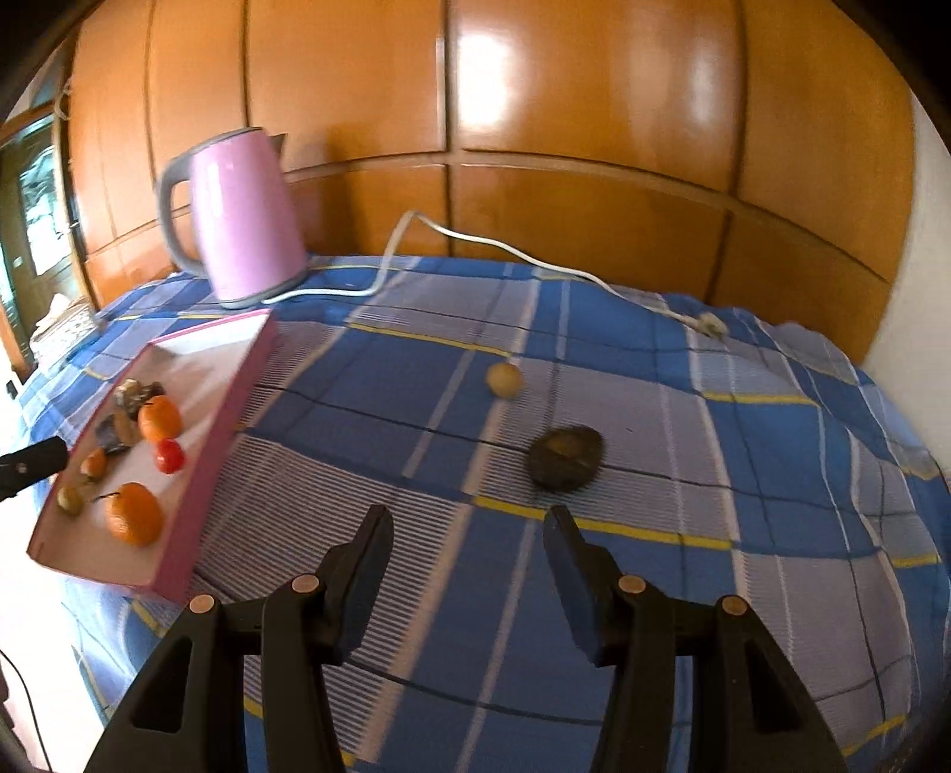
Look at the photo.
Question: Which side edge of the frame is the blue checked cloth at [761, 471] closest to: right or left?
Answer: right

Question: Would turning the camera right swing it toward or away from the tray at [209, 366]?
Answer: away from

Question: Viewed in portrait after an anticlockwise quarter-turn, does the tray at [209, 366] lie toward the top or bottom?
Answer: bottom

